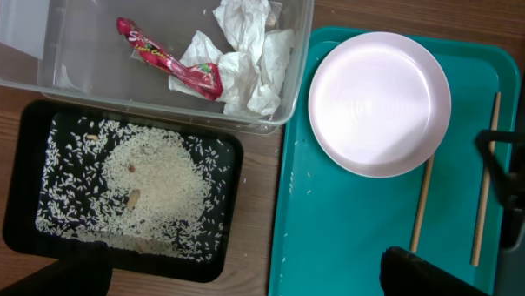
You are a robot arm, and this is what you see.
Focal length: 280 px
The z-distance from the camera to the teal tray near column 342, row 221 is 385 mm.
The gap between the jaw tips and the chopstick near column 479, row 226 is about 438 mm.
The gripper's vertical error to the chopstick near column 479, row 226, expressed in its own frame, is 184 mm down.
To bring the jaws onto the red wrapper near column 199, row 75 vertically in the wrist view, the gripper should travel 11 mm up.
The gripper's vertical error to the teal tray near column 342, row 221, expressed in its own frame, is 176 mm down.
